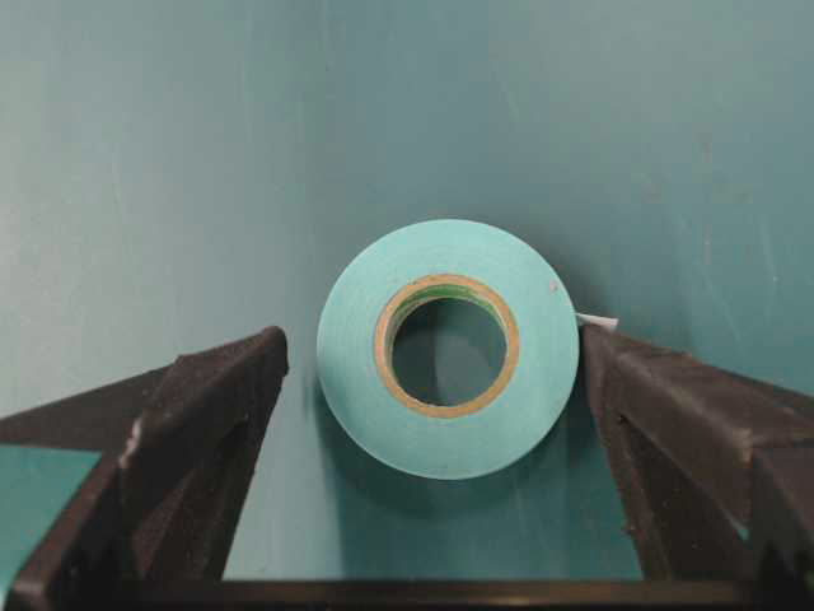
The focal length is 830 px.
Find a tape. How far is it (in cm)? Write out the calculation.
Location: (434, 260)
Edges: (447, 220), (447, 477)
Apparent span = 477 - 220 = 257 px
Physical span ~ 5.3 cm
Distance from the camera = focal length * physical span / apparent span = 830 * 5.3 / 257 = 17.1 cm
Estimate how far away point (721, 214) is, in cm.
17.7
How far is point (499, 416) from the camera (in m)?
0.162
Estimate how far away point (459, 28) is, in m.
0.195
